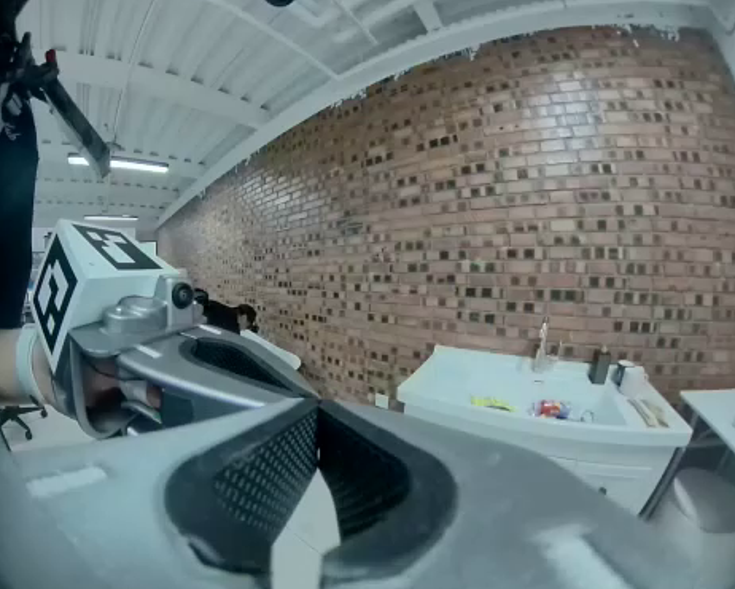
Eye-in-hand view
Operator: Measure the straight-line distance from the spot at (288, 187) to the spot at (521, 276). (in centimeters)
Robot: approx. 164.3 centimeters
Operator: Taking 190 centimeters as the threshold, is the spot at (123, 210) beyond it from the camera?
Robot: yes
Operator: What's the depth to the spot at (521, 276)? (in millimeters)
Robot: approx. 1066 millimeters
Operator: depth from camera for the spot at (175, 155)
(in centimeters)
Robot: approx. 206.1 centimeters
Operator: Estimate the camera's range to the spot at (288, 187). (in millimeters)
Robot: approx. 1694 millimeters
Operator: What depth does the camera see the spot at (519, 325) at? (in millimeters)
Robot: approx. 1091 millimeters
